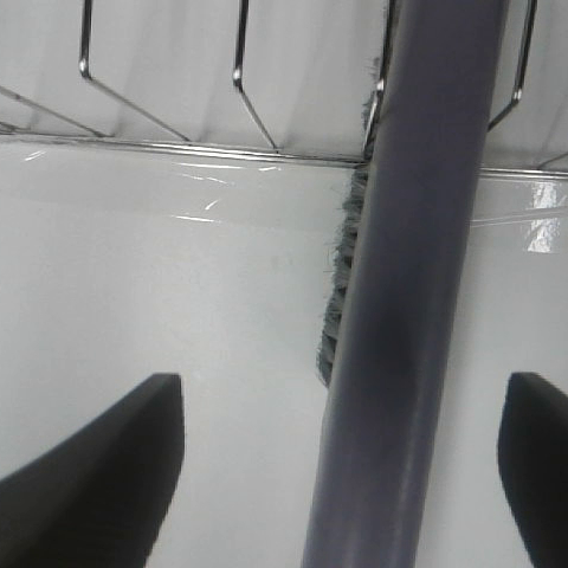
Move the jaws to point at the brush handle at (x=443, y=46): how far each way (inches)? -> Right 1.2 inches, then up 2.7 inches
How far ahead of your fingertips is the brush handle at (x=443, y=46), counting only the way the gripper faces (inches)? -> About 2.9 inches
